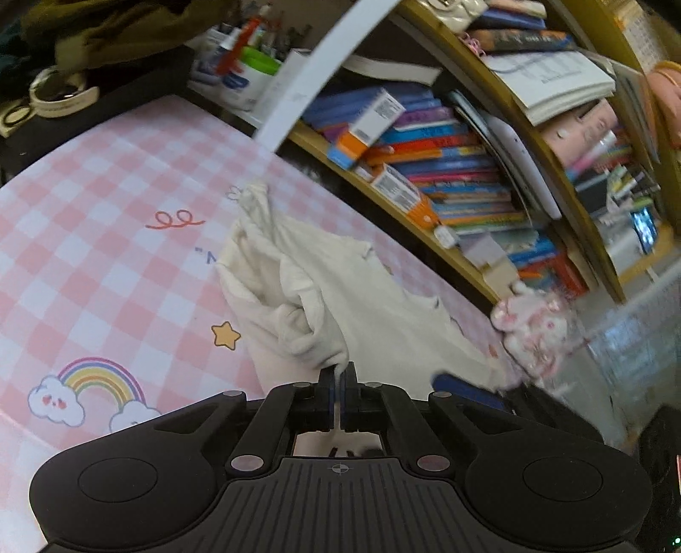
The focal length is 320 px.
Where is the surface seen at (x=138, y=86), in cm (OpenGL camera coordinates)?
(-26.0, 26.5, -28.0)

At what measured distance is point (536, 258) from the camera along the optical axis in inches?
25.93

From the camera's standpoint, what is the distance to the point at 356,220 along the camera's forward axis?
1.647ft

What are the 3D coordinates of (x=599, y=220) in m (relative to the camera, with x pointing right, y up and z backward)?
(0.522, 0.148, -0.475)

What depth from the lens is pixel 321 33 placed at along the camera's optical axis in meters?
0.46

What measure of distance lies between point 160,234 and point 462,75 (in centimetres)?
54.2

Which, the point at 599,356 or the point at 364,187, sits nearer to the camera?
the point at 364,187

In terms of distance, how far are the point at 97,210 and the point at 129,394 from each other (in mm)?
165

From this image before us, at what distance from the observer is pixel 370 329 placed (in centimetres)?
36.2

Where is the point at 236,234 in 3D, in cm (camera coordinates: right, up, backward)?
(-9.9, 5.7, -28.8)

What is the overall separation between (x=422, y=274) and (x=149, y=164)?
46.0 cm

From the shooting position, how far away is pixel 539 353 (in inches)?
24.28

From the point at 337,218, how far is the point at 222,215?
0.20 m

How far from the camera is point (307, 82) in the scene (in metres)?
0.38

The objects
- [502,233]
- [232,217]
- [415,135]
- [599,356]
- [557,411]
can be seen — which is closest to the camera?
[557,411]

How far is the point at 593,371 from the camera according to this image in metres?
1.27

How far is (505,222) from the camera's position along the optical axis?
614 millimetres

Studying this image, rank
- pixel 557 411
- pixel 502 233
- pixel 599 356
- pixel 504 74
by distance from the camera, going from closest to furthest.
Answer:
pixel 557 411
pixel 504 74
pixel 502 233
pixel 599 356

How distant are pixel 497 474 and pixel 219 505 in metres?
0.06

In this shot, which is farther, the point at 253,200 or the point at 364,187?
the point at 364,187

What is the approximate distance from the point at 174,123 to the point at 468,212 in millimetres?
556

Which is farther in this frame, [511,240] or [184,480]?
[511,240]

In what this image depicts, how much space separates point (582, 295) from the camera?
731 mm
